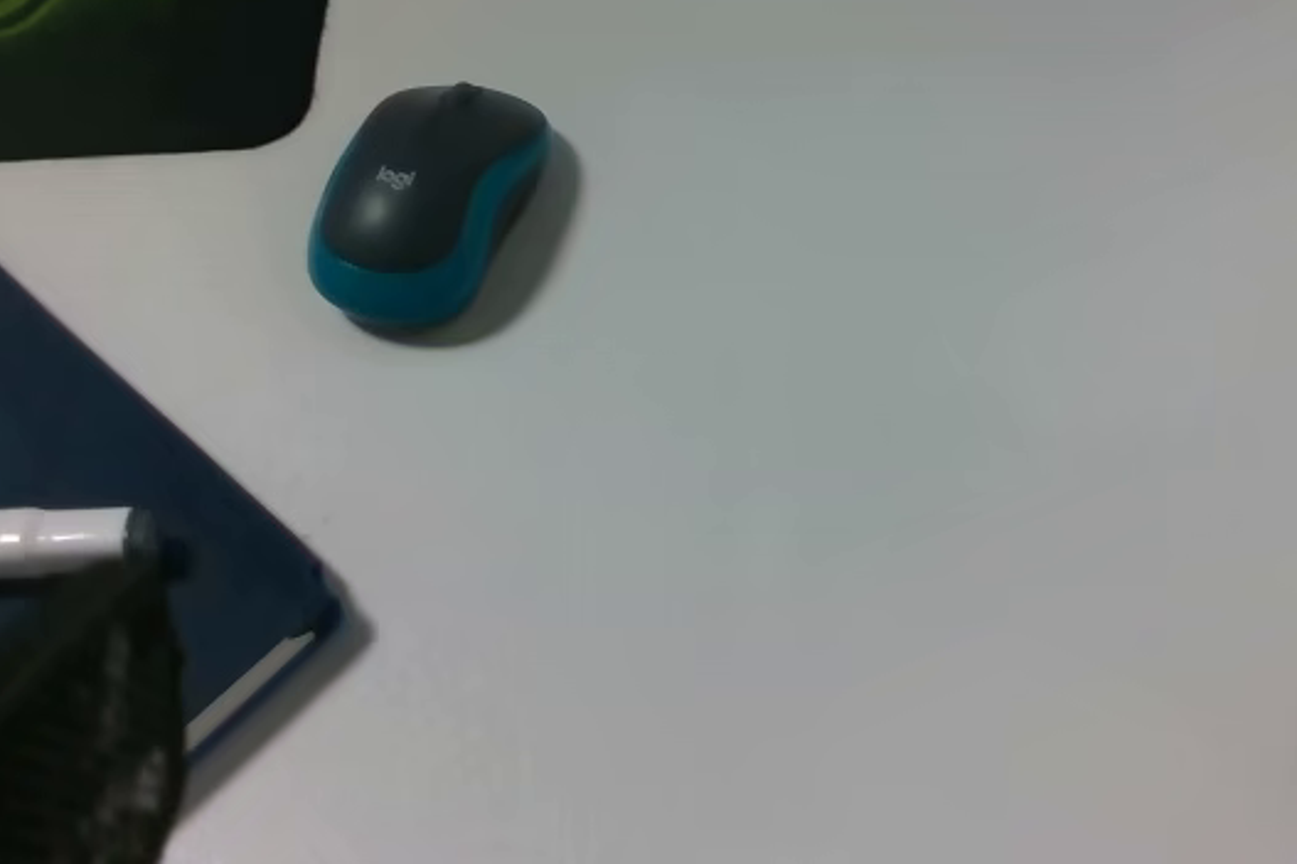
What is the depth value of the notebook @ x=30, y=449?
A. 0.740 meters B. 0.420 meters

B

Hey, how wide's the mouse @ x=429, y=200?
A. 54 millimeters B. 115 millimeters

A

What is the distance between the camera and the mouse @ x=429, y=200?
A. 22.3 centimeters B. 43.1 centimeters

B

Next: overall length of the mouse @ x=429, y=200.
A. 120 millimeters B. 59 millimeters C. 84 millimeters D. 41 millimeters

C

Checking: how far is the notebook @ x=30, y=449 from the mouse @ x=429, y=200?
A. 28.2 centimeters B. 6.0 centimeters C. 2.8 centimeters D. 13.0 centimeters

D

